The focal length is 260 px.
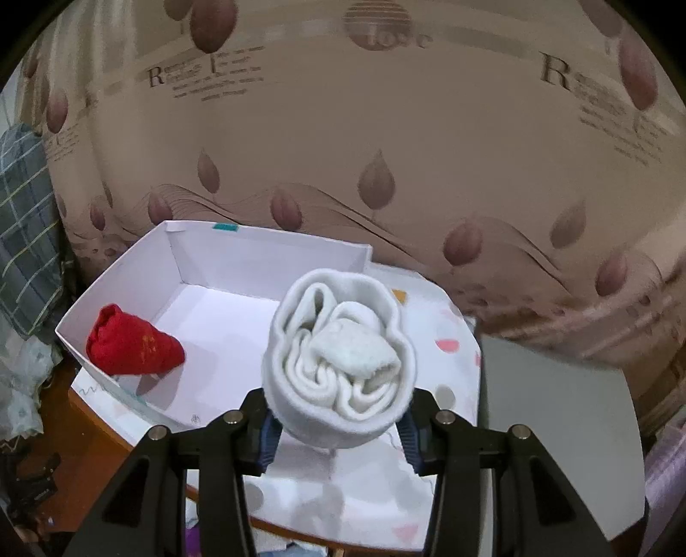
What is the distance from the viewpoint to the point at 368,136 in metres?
0.29

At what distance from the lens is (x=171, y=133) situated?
12.95 inches

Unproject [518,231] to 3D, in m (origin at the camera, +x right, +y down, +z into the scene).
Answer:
(0.256, -0.092, 0.305)

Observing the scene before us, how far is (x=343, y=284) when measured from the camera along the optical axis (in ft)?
0.30

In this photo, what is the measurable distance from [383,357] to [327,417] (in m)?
0.02

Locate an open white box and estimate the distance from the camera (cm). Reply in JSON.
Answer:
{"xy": [240, 266], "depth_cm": 33.6}

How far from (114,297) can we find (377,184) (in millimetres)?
378

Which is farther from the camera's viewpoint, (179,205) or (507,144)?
(179,205)

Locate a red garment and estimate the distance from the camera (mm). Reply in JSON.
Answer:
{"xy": [133, 347], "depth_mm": 187}

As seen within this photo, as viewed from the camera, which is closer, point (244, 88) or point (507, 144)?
point (507, 144)

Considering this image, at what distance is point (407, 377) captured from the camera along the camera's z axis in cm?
7.7

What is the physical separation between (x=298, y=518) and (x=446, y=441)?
194mm

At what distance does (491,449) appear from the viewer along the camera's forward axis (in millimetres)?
60

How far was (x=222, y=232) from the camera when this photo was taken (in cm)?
30.6

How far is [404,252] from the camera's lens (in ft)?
1.39

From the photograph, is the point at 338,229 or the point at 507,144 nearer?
the point at 507,144

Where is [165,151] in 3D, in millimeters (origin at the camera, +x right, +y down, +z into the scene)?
(-318, -267, 355)

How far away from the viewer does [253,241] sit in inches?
12.15
